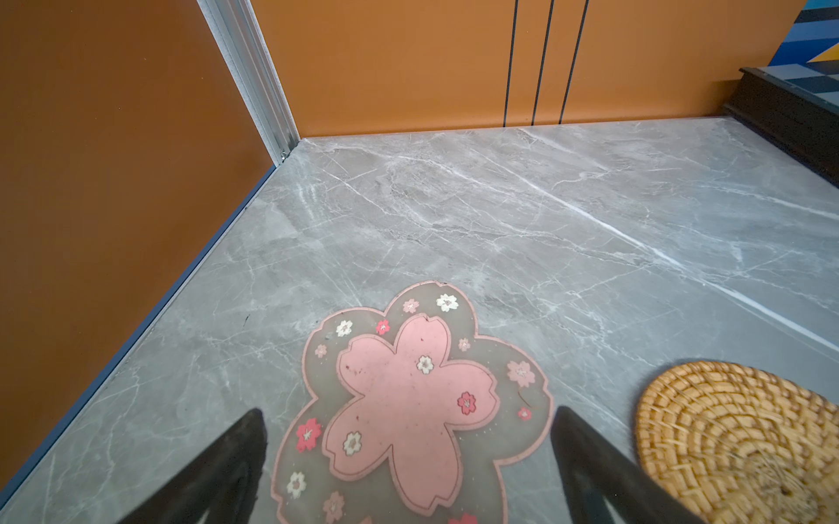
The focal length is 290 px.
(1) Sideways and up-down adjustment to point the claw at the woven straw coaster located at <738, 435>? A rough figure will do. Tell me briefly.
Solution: Approximately 0.16 meters right and 0.05 meters down.
